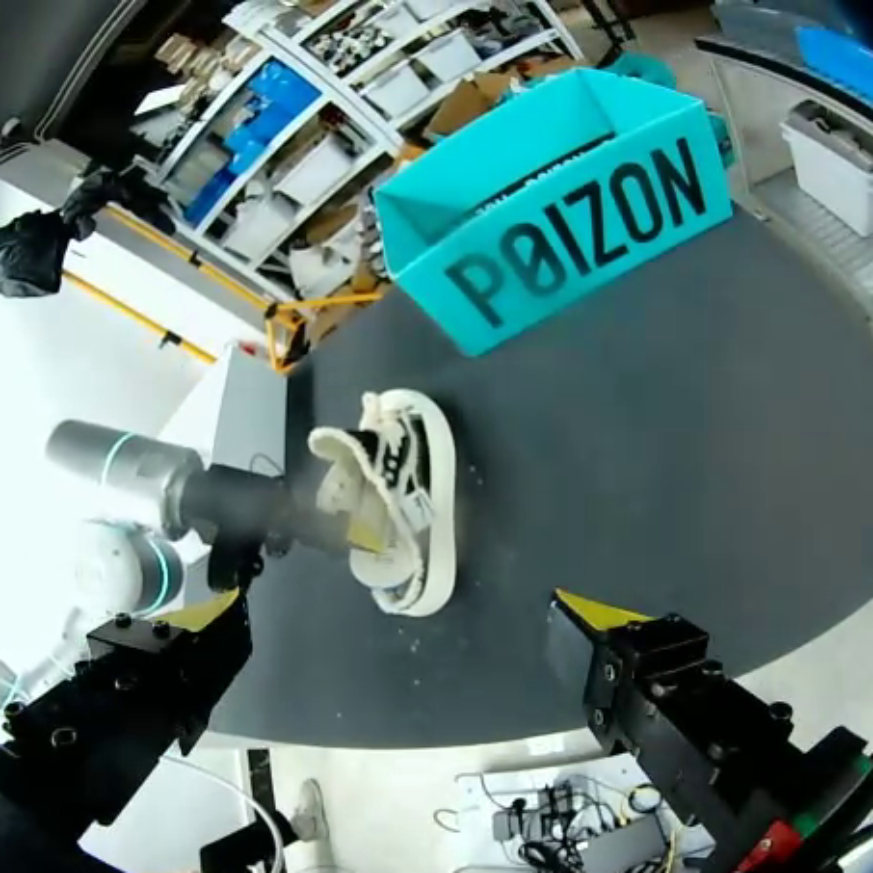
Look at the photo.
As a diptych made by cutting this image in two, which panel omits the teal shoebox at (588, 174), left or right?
left

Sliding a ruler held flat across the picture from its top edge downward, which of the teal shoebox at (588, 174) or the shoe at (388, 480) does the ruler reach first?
the teal shoebox

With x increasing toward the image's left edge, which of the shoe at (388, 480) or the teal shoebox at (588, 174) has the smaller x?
the teal shoebox

